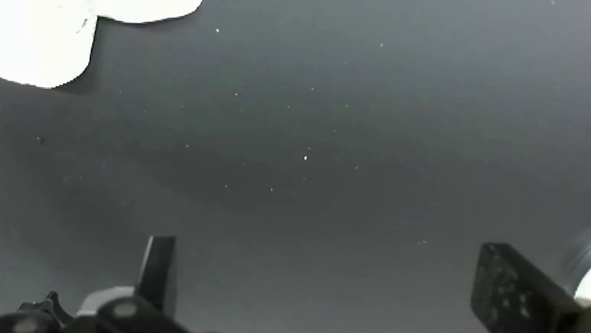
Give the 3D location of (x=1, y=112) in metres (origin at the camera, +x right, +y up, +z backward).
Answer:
(-0.297, 0.055, -0.535)

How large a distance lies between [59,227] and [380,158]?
0.35 metres

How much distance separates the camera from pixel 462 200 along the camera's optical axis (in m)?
0.56

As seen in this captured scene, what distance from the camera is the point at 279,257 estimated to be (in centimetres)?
59.1

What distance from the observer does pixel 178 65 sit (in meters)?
0.52

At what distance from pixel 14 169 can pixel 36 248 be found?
96 millimetres

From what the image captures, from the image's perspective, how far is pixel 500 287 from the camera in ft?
0.50

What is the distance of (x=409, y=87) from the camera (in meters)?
0.52

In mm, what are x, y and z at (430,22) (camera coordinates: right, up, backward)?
(113, 122, -501)

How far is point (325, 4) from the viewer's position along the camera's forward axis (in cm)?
49.6

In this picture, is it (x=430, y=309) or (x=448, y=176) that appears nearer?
(x=448, y=176)

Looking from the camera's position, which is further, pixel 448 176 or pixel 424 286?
pixel 424 286

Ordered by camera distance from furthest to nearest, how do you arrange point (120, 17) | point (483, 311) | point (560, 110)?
point (560, 110) → point (120, 17) → point (483, 311)

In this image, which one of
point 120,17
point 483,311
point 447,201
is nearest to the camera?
point 483,311

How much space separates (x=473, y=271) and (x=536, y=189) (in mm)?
102

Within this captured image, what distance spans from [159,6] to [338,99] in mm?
183

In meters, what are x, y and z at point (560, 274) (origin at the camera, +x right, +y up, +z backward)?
(0.261, -0.109, -0.591)

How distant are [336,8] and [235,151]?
161 mm

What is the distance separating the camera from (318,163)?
550mm

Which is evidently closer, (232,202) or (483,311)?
(483,311)

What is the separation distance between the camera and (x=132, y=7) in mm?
492

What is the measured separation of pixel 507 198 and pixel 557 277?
4.15 inches

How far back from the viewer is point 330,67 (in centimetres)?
51.6
